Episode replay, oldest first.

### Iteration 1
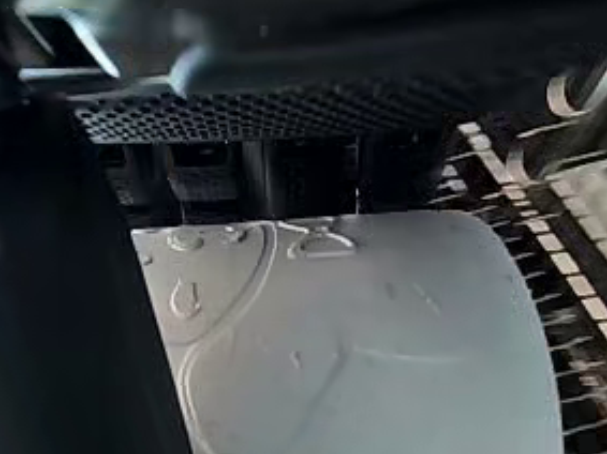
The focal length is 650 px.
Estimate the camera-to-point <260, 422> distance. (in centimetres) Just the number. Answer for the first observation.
8.8

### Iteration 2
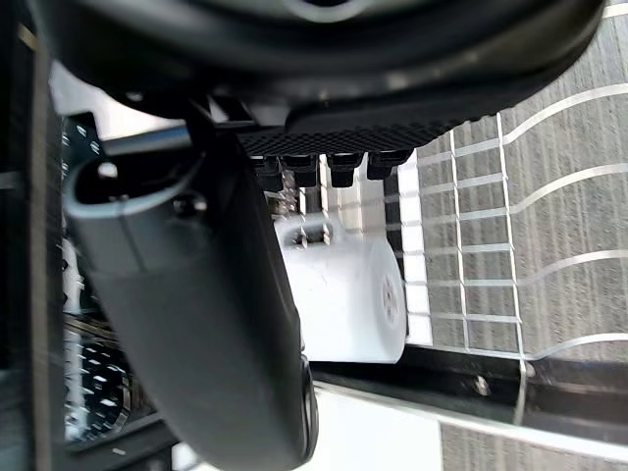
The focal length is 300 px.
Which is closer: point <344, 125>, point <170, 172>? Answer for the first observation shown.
point <344, 125>
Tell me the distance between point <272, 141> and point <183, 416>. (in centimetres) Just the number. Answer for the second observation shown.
6.4

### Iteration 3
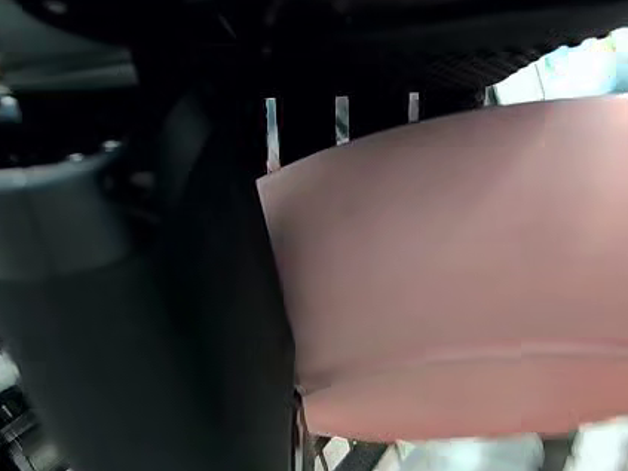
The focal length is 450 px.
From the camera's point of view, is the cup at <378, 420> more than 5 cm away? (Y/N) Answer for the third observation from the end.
Y.
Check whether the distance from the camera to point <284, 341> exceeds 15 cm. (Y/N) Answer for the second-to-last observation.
N.
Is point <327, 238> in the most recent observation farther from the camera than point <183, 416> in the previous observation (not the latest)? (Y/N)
Y.
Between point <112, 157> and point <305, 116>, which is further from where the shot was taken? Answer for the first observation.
point <112, 157>
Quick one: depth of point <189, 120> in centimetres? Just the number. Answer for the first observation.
7.8
